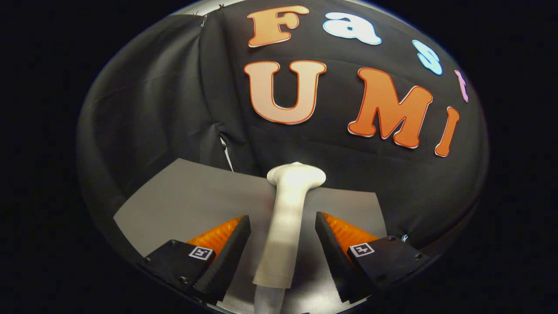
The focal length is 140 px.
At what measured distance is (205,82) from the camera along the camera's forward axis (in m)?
0.49

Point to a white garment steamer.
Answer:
(285, 226)

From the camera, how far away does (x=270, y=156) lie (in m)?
0.72

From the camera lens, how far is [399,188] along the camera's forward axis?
572 millimetres

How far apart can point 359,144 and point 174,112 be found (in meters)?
0.83

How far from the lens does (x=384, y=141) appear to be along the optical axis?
1.648ft

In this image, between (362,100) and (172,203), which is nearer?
(172,203)

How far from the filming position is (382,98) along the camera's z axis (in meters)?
0.40

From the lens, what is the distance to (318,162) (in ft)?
2.22

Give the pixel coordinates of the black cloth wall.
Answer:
[165,109]

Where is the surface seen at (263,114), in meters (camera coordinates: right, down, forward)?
(-0.083, -0.240, 0.590)

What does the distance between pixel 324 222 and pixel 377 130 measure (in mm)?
555

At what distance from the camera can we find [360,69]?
1.177ft

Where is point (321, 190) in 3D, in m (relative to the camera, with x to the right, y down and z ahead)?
(0.069, 0.056, 0.239)

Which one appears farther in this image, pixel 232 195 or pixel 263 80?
pixel 263 80

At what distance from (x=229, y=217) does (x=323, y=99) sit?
1.765 ft

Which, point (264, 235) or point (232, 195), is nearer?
point (264, 235)

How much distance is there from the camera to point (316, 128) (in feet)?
1.90

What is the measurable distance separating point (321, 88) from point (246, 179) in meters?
0.47

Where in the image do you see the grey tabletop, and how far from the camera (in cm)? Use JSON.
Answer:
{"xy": [183, 196], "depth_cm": 19.9}
